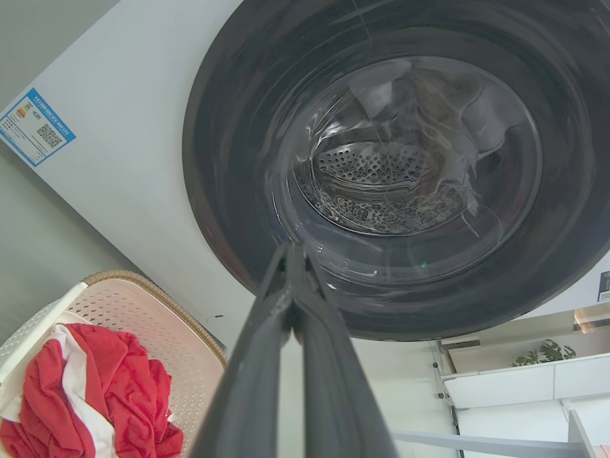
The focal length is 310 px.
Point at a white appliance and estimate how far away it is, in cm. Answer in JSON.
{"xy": [110, 91], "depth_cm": 35.5}
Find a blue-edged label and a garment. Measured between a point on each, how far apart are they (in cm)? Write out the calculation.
Blue-edged label: pixel (31, 128), depth ≈ 41.0 cm
Garment: pixel (88, 412), depth ≈ 36.1 cm
Gap across the image ≈ 37.6 cm
Depth gap = 41.0 - 36.1 = 4.9 cm
Distance = √(gap across the image² + depth gap²) = √(37.6² + 4.9²) = 37.9 cm
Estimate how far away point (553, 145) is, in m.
0.29
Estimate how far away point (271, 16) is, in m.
0.26
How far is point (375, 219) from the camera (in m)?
0.45
